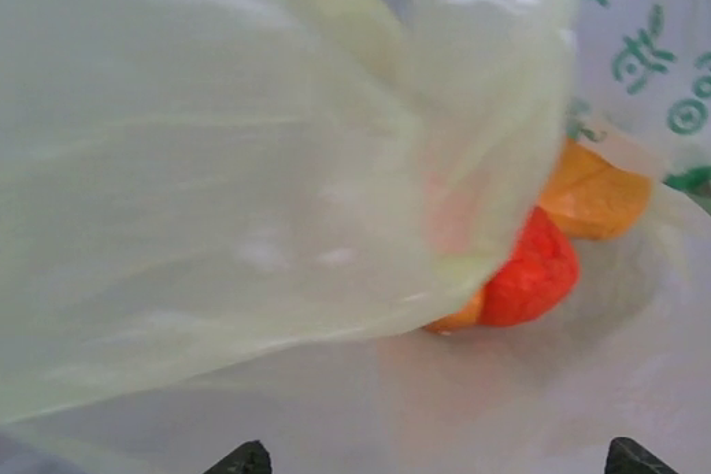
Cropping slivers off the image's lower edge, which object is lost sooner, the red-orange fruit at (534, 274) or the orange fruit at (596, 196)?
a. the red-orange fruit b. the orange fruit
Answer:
a
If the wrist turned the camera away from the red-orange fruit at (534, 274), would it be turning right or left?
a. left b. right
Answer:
a
